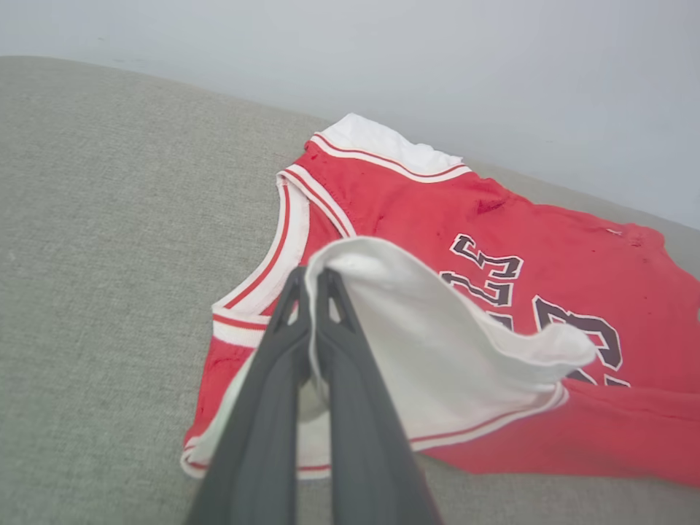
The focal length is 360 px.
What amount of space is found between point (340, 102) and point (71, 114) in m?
0.40

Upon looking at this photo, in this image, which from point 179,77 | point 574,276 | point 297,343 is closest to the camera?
point 297,343

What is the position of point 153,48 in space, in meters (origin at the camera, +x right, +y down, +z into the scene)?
(-0.309, -0.337, 0.526)

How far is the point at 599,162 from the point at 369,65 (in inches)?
18.19

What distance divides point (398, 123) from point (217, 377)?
539 mm

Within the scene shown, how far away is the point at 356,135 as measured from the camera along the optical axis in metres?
0.37

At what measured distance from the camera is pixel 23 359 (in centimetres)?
16.6

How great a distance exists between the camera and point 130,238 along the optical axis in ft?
0.73

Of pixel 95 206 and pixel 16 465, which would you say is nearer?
pixel 16 465

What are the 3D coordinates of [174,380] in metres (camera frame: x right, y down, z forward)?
(-0.091, 0.061, 0.182)

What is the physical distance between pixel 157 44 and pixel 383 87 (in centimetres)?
36.2

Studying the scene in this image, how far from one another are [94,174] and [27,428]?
0.18m

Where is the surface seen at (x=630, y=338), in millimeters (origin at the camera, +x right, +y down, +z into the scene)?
(229, 62, 300)

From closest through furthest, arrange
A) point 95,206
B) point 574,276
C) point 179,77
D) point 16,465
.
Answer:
point 16,465, point 95,206, point 574,276, point 179,77

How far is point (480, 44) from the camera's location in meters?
0.52

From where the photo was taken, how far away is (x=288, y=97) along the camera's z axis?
58.0cm

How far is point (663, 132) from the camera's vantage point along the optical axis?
0.62m

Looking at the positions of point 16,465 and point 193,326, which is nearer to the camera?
point 16,465

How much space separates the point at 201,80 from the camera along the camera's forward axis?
562mm

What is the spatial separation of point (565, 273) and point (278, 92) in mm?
494

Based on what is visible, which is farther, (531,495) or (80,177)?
(80,177)

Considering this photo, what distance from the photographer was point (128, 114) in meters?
0.31

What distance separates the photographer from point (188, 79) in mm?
561
